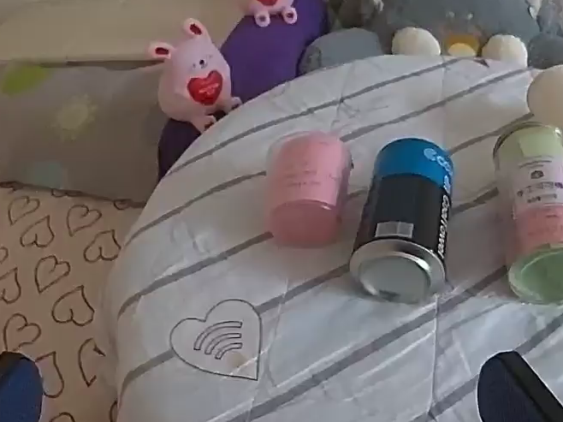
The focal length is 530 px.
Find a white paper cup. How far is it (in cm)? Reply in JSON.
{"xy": [560, 98], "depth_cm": 41.1}
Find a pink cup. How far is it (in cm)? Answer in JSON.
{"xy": [308, 169], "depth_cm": 38.8}
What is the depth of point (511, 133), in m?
0.390
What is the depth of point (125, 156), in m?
1.103
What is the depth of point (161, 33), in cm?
132.3
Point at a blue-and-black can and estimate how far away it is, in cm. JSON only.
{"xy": [403, 230], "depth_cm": 32.6}
